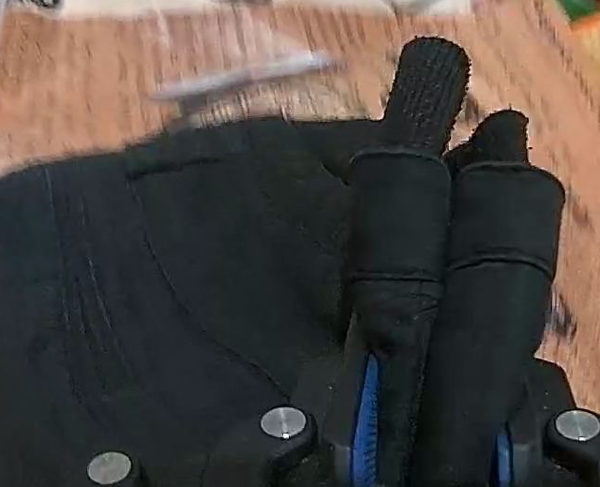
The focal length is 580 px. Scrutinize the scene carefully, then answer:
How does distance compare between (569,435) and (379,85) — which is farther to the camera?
(379,85)

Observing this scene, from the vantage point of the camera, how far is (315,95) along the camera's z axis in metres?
0.322

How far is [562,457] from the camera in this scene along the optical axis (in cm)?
7.5

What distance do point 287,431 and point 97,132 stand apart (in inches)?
9.62

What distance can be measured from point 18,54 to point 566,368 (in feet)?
1.108

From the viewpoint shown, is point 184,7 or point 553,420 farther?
point 184,7

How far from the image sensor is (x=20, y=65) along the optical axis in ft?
0.983

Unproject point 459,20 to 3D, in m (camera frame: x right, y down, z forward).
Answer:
(0.115, -0.167, 0.394)

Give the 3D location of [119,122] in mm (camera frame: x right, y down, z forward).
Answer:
(-99, -62, 296)

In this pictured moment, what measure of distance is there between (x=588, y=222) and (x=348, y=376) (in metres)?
0.284

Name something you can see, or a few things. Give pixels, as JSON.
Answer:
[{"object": "black pants", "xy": [75, 316]}]

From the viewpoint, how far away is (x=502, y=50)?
1.252 ft

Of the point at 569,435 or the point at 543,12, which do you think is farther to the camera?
the point at 543,12

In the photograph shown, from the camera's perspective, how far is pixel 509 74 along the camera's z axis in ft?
1.216

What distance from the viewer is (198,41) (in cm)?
33.9

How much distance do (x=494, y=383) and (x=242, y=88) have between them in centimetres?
27.0

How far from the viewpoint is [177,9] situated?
342 millimetres

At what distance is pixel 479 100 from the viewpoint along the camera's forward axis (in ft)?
1.172
